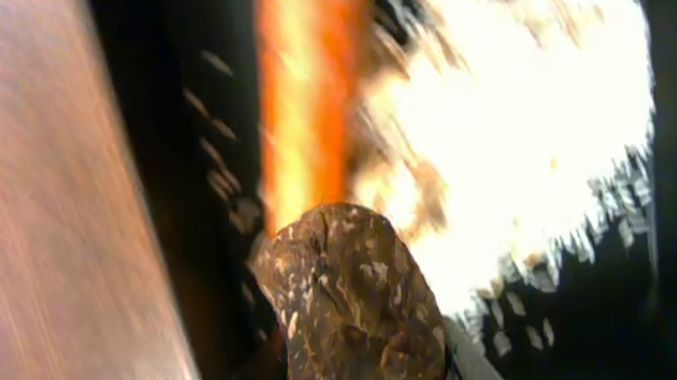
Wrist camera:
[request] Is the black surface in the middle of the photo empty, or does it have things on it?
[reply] It has things on it, so it is not empty.
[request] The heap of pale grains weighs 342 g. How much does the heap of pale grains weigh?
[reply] 342 g
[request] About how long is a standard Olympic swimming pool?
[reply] A standard Olympic swimming pool is 50 metres long.
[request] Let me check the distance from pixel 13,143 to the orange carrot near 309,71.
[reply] 107 millimetres
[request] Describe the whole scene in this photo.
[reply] A blurry close-up shows a brown object at the bottom, in front of a long orange object. To the right, a bright heap of pale grains lies on a black surface, with some loose grains scattered around it. A brown surface runs along the left side.
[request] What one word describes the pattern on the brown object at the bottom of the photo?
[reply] Speckled
